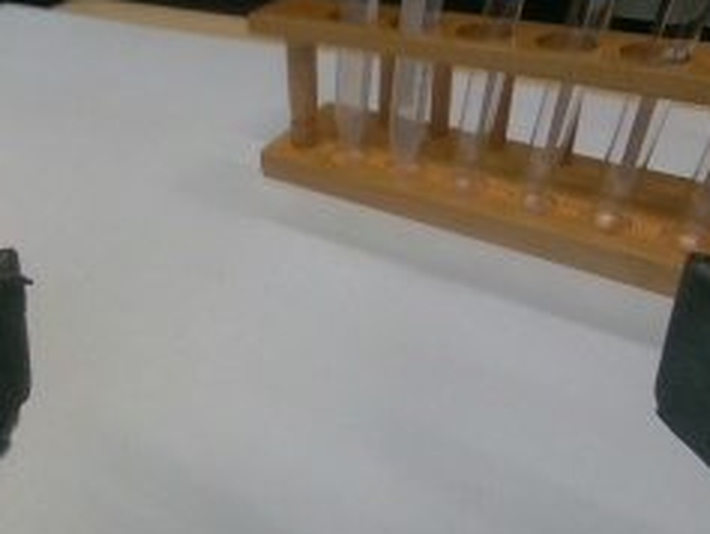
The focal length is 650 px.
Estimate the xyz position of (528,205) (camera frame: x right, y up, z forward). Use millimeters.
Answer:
(73, 27, 288)

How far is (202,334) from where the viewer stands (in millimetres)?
249

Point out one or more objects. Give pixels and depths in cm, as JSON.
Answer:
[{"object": "wooden rack", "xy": [600, 73], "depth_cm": 23.3}]

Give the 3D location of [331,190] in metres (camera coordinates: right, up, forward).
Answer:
(-0.013, 0.038, 0.322)

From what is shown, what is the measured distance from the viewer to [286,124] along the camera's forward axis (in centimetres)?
38.6

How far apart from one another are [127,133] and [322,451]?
0.259 metres

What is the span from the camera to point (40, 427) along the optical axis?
213mm

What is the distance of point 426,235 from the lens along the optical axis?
298mm

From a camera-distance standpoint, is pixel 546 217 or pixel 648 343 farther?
pixel 546 217

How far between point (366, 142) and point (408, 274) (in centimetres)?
9.1

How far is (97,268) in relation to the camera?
0.918ft

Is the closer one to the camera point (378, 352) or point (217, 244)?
point (378, 352)

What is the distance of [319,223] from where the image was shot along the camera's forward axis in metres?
0.306

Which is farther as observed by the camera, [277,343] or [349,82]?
[349,82]

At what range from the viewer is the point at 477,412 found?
22.1 centimetres

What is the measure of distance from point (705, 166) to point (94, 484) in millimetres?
248

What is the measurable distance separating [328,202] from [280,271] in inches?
2.22

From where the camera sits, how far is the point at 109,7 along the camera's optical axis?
2.160ft
